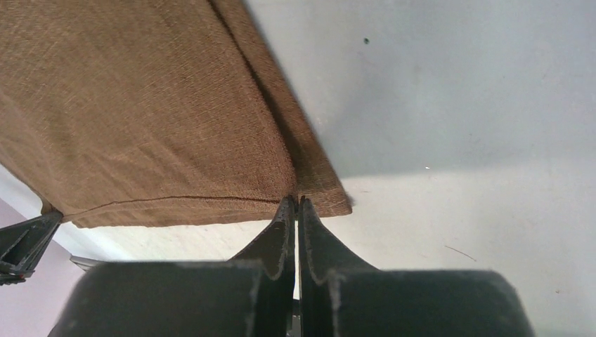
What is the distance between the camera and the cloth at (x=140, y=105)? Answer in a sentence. In this image, the depth of the cloth at (x=140, y=105) is roughly 174 mm.
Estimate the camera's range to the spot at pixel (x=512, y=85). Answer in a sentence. Measured from the camera, the spot at pixel (x=512, y=85) is 89 mm away.
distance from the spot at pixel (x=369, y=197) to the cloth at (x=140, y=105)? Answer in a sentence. Measured point to point, the spot at pixel (x=369, y=197) and the cloth at (x=140, y=105) are 138 mm apart.
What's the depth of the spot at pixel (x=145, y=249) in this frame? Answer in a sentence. Along the camera's viewing axis, the spot at pixel (x=145, y=249) is 387 mm out.
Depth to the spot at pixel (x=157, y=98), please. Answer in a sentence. The camera sees the spot at pixel (x=157, y=98) at a depth of 163 mm.
